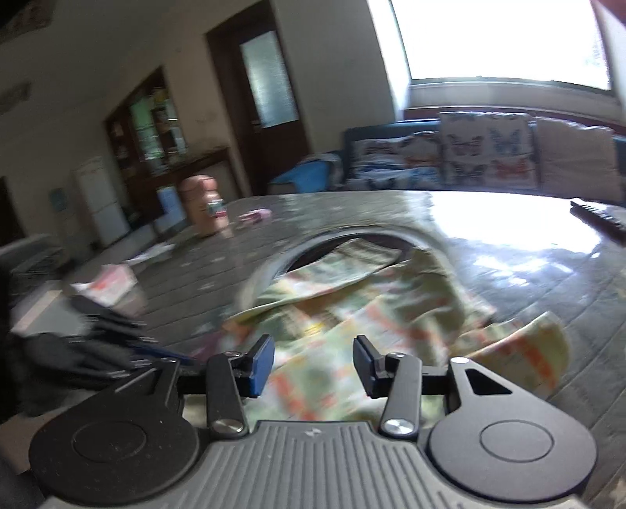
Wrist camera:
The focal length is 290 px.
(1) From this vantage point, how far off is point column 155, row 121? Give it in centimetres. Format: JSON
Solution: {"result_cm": 312.1}
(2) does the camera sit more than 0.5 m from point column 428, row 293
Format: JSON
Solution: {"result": false}
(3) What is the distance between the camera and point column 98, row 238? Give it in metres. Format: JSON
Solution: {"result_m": 3.842}
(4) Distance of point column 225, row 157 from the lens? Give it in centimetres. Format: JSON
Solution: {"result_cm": 279.9}
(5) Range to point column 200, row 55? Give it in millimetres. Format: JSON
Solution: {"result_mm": 2211}
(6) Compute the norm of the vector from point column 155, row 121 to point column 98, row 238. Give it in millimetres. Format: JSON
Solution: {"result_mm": 2190}
